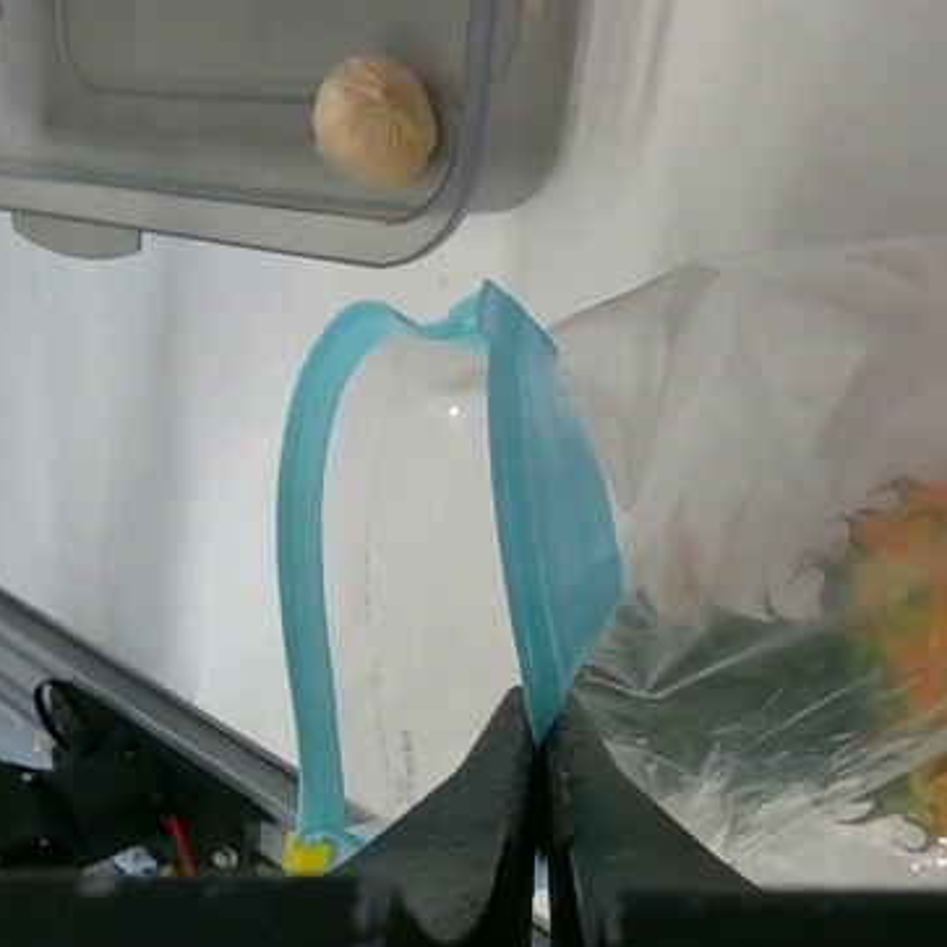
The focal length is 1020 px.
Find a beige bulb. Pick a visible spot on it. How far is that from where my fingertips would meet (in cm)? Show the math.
Where the fingertips would meet: at (535, 705), depth ≈ 14.9 cm
Beige bulb: at (371, 116), depth ≈ 38.8 cm
Ahead = object depth - fingertip depth = 38.8 - 14.9 = 23.9 cm
Right of the fingertips ≈ -6.5 cm
Down from the fingertips ≈ -19.8 cm
Total distance = √(ahead² + right² + down²) = √(23.9² + (-6.5)² + (-19.8)²) = 31.7 cm
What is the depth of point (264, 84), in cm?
46.6
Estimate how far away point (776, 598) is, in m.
0.337
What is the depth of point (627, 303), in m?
0.385
